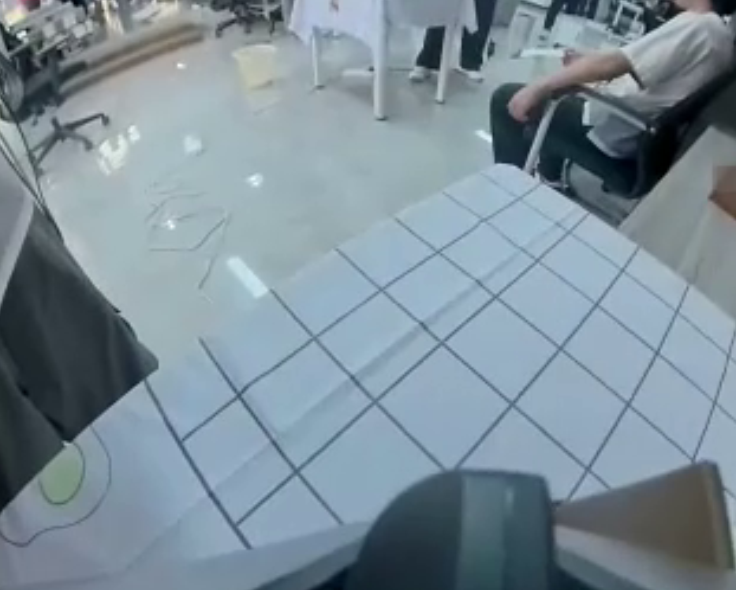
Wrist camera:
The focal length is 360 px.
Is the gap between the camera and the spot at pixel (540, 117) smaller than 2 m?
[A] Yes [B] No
[A]
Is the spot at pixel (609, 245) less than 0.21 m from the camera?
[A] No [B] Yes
[A]
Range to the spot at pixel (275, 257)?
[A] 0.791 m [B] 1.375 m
[B]
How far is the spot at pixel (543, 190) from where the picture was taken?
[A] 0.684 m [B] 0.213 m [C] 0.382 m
[C]
